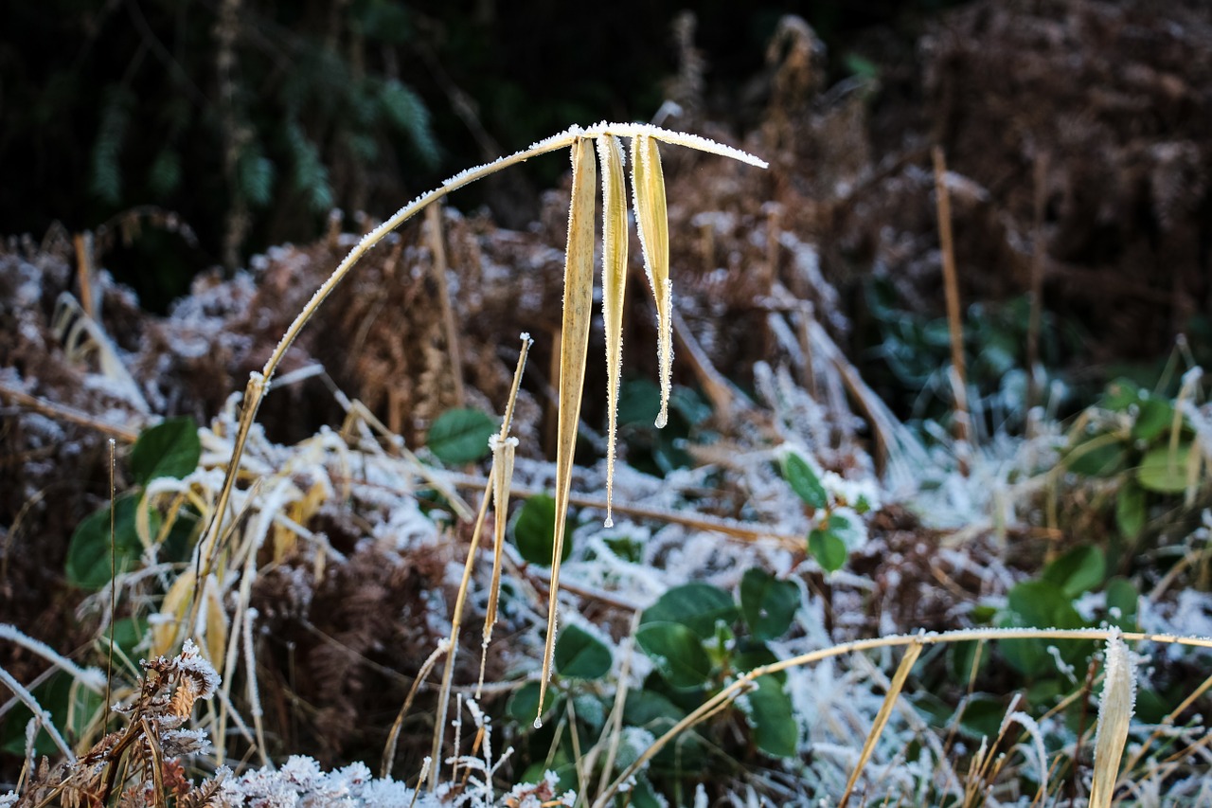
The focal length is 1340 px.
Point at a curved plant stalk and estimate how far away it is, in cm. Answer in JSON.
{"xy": [575, 301], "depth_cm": 51.5}
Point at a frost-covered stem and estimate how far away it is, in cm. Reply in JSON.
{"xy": [401, 219], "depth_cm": 54.4}
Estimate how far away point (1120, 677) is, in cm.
53.6
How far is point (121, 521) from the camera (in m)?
0.77
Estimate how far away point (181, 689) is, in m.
0.52
